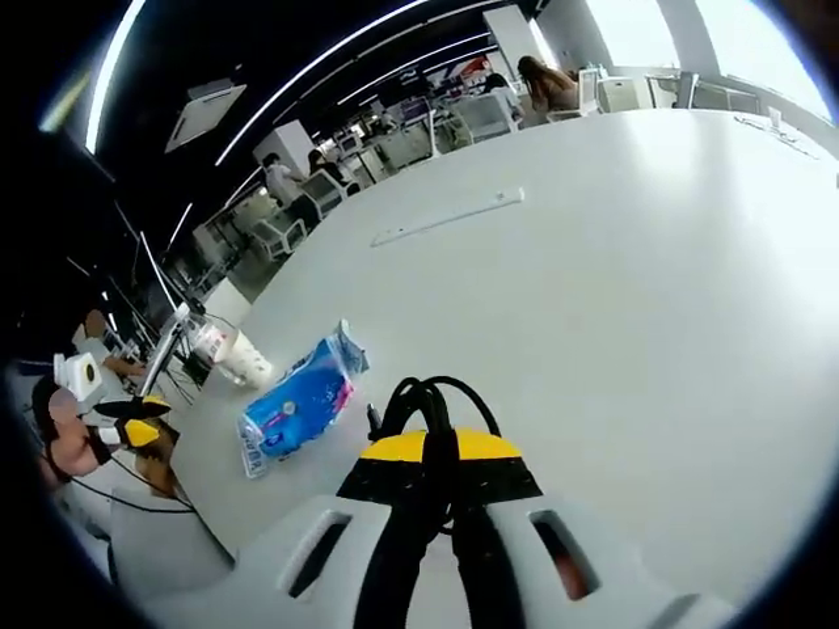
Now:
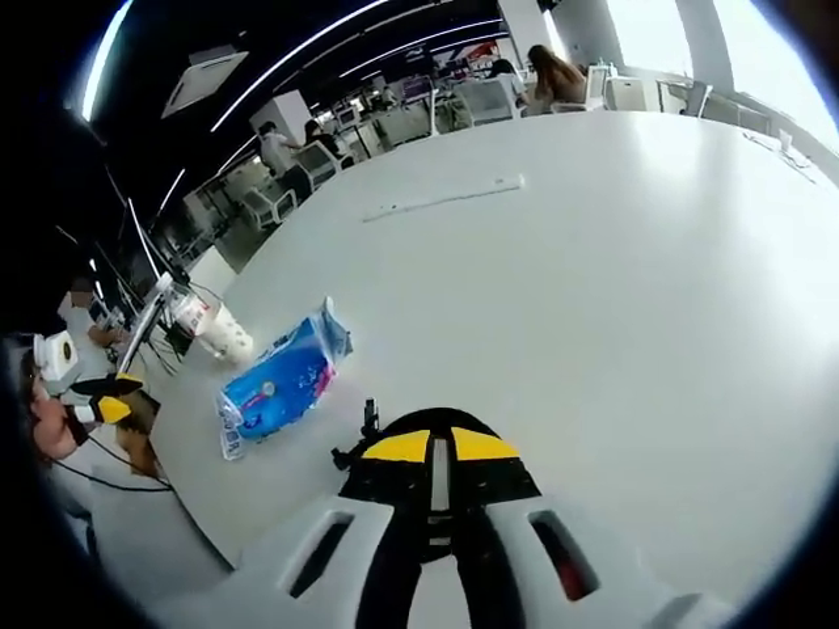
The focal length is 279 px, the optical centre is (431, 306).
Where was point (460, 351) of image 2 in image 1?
[472, 361]
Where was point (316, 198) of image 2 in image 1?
[324, 226]
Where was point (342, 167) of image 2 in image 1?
[348, 193]
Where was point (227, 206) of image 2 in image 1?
[237, 238]
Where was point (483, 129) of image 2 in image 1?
[482, 145]
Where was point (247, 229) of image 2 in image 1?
[258, 261]
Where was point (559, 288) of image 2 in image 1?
[563, 293]
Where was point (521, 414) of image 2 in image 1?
[533, 416]
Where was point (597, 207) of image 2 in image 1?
[595, 211]
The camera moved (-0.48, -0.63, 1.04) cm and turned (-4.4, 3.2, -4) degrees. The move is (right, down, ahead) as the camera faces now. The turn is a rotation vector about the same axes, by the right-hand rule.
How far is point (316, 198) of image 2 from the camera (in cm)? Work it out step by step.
In image 1: (324, 226)
Lens distortion: too large to triangulate
Estimated depth ≈ 84.5 cm
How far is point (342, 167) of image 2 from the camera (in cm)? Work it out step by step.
In image 1: (348, 193)
Lens distortion: too large to triangulate
Estimated depth ≈ 259.1 cm
